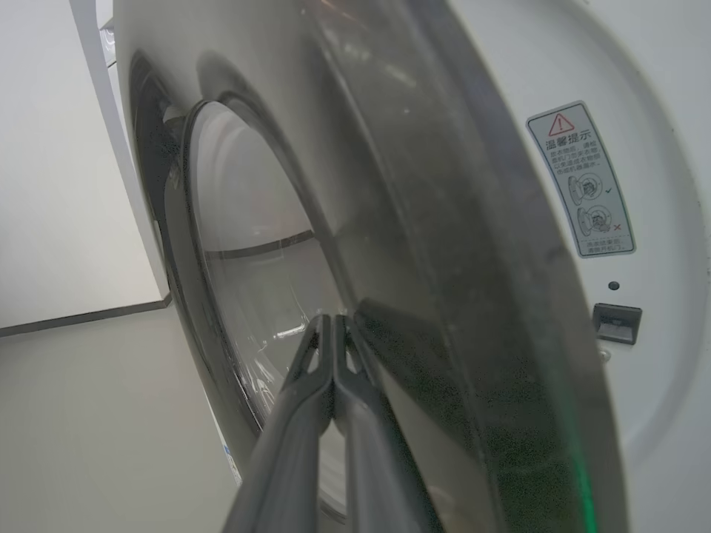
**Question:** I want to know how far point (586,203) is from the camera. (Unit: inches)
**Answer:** 7.3

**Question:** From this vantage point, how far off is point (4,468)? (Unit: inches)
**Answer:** 27.5

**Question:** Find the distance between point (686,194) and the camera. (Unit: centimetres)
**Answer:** 15.6

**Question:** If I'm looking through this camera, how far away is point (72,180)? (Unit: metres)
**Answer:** 1.273

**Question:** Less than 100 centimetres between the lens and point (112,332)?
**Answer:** no

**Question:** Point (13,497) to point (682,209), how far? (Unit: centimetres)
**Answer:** 105.3

